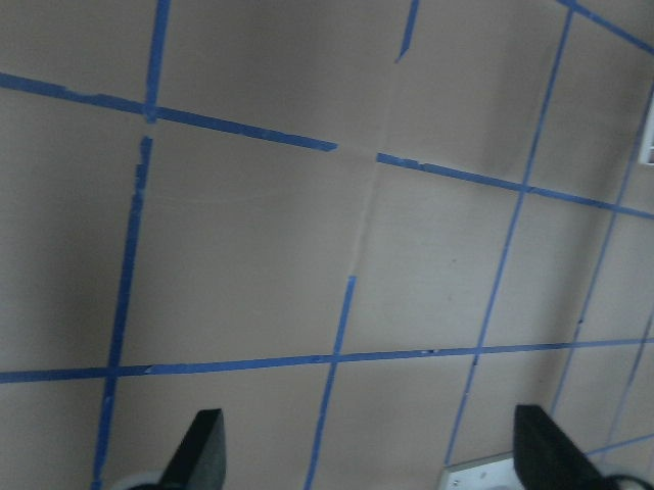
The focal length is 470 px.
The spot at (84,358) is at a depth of 0.421 m.
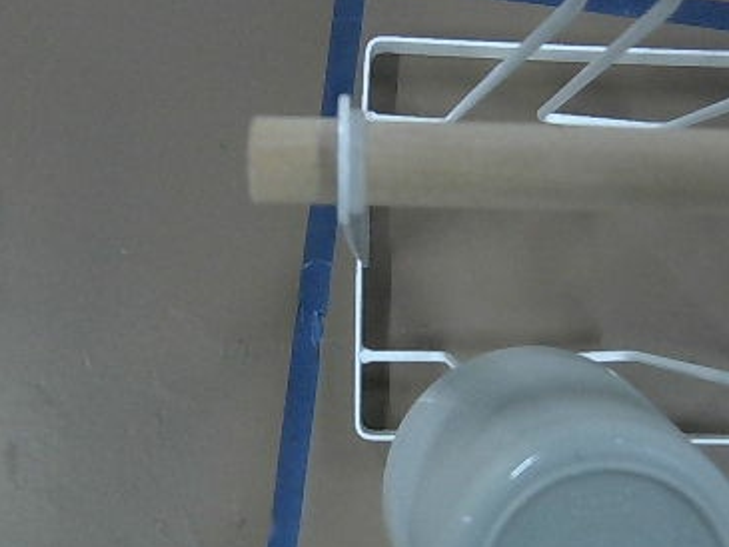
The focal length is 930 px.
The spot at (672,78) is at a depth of 0.315 m.
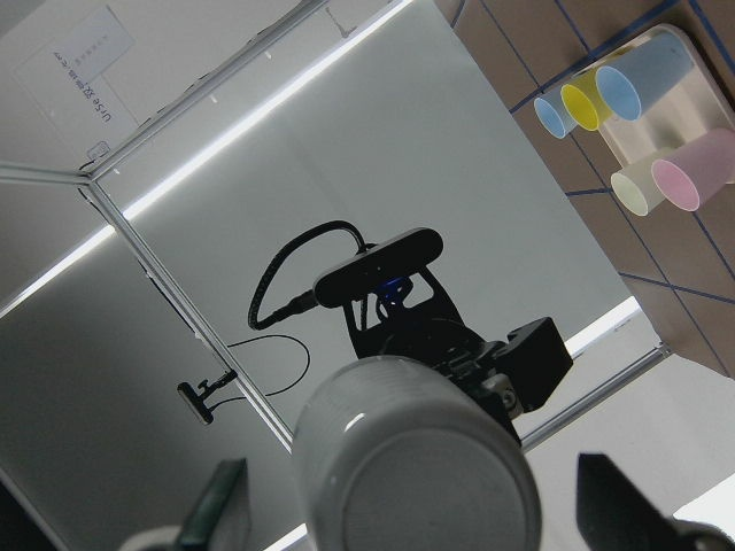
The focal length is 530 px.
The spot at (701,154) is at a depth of 0.621 m.
